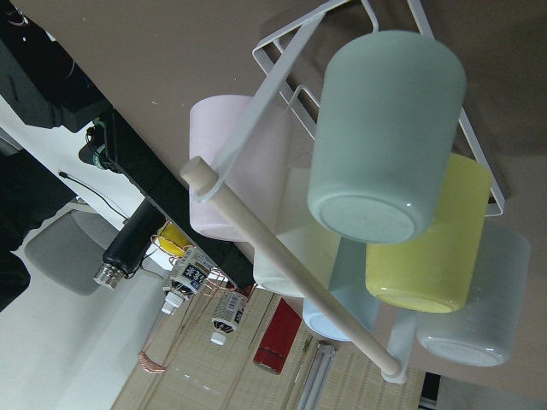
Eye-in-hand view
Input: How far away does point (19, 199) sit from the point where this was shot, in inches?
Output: Approximately 46.5 inches.
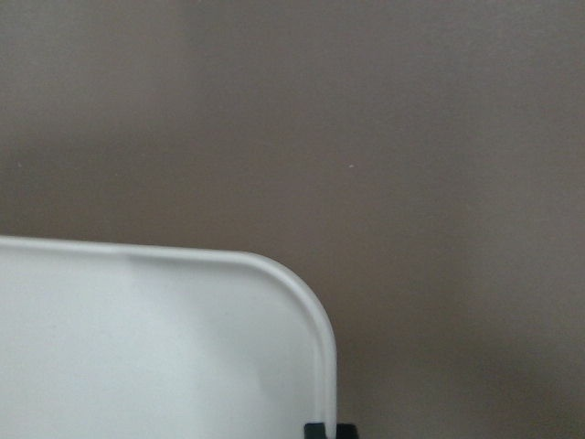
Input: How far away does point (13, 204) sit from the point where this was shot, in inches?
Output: Approximately 11.5 inches.
